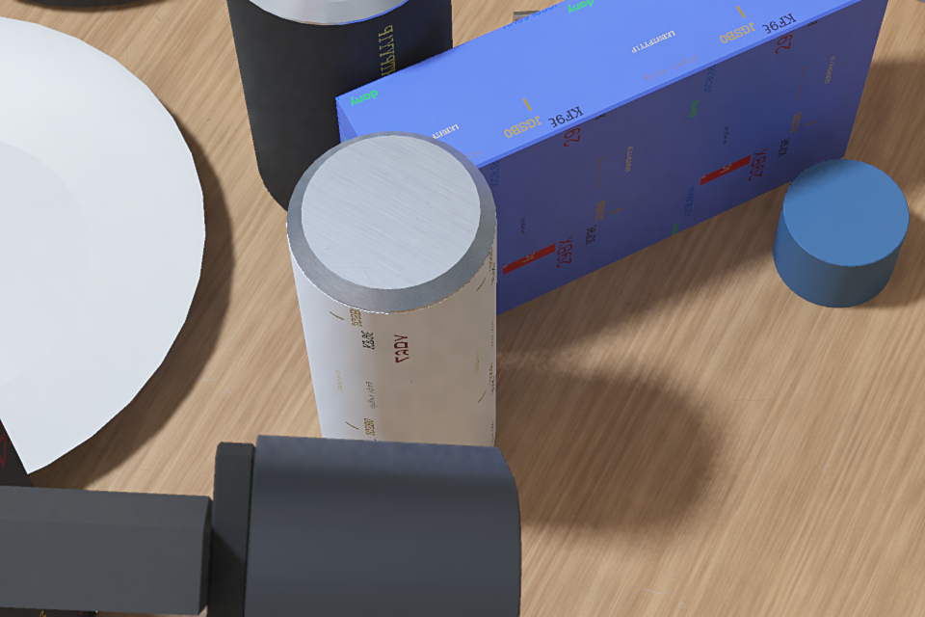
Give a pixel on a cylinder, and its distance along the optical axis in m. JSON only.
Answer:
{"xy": [840, 232], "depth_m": 0.629}

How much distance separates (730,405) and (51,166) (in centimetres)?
23.5

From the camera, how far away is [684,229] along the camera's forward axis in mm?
661

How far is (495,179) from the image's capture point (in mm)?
575

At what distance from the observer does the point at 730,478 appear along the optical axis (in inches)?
24.41

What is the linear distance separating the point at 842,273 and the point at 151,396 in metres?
0.22

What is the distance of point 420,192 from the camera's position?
0.51 m

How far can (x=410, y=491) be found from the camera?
300 mm

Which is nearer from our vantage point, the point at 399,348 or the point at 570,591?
the point at 399,348

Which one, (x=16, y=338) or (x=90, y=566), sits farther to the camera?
(x=16, y=338)

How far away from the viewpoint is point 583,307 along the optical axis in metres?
0.65

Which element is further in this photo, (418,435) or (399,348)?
(418,435)

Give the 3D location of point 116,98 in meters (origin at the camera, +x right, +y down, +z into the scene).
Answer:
(-0.114, -0.069, 0.670)

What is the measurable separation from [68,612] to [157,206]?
153 mm

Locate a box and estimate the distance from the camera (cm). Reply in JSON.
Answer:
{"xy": [630, 119], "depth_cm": 58.3}

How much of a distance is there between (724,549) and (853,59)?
0.504ft

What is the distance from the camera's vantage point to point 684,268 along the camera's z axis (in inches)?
25.79

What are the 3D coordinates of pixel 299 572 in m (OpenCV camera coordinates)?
(-0.023, 0.037, 0.289)

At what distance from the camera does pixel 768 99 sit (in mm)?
614
